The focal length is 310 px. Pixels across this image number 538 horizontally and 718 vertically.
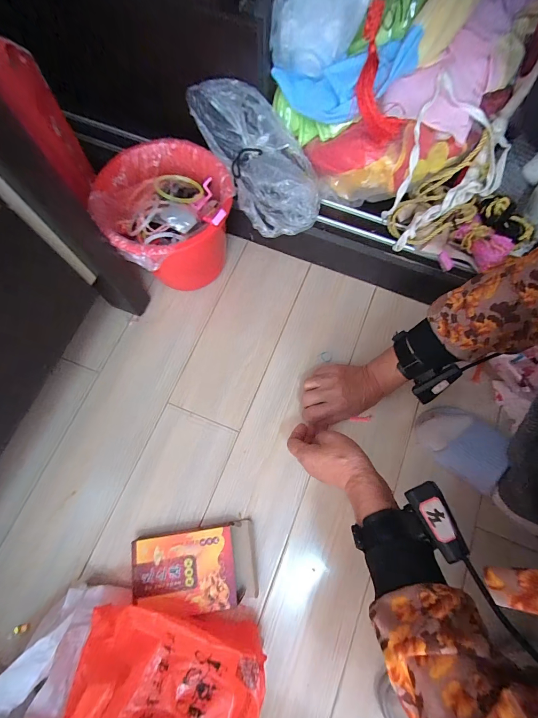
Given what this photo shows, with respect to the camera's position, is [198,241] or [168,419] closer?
[198,241]

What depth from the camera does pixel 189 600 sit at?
0.39m

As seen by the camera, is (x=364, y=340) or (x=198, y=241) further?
(x=364, y=340)

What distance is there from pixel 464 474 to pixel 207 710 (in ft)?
1.46

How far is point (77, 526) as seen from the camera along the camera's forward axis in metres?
0.45

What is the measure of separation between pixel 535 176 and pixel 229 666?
764 mm

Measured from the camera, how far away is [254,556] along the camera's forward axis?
0.43m

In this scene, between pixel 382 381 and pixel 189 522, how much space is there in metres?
0.36

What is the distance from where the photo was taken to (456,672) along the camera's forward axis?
0.19 metres

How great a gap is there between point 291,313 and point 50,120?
0.44m

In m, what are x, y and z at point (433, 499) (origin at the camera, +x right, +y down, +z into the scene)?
(0.165, 0.142, 0.295)

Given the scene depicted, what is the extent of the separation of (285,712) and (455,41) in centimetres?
89.3

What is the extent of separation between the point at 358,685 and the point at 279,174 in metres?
0.73

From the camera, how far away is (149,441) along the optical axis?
498mm

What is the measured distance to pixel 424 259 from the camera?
49.2cm

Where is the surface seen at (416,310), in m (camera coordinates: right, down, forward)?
(0.272, -0.086, 0.567)

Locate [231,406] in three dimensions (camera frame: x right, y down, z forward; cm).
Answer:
(-6.2, 8.2, 51.1)

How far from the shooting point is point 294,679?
39.2 centimetres

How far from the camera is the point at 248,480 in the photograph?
1.550ft

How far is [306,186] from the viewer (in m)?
0.47

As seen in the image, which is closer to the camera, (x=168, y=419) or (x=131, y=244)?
(x=131, y=244)
